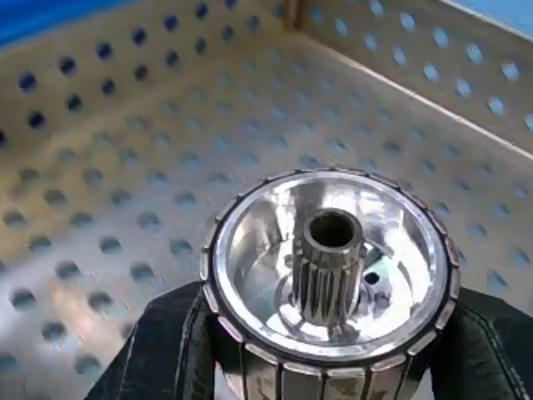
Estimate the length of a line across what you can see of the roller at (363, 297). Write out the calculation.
Real span ≈ 3.3 cm
Endpoints: (213, 309), (459, 290)
Span in the image = √((459 - 213)² + (309 - 290)²) = 247 px
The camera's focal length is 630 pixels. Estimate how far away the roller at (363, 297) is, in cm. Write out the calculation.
Depth = focal length × real span / span in the image = 630 × 3.3 / 247 = 8.4 cm
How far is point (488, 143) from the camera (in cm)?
24.1
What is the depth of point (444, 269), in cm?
8.4
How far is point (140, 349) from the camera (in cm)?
7.9
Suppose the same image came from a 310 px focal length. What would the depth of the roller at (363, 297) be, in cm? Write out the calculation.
Depth = focal length × real span / span in the image = 310 × 3.3 / 247 = 4.1 cm
